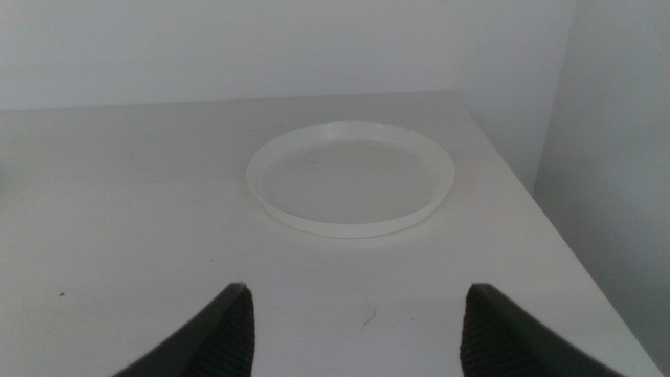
> How much farther away does the point at (396, 75) sit than the point at (332, 264)? Roughly is fine.
27 centimetres.
> Kindly provide the distance between the white bowl @ (351, 176) and the point at (190, 198). Roughly is fine.
15 centimetres.
> Could you work out the distance between the point at (332, 264) and the point at (407, 259)? Roughly is fine.
6 centimetres.
> Which one is less deep in the scene, the point at (258, 345) or the white bowl @ (351, 176)?
The point at (258, 345).
> Tell me the distance from the viewpoint to the point at (190, 198). Roughly is fine.
43 centimetres.
> Now determine: the point at (407, 259) or the point at (73, 40), which is farther from the camera?
The point at (73, 40).
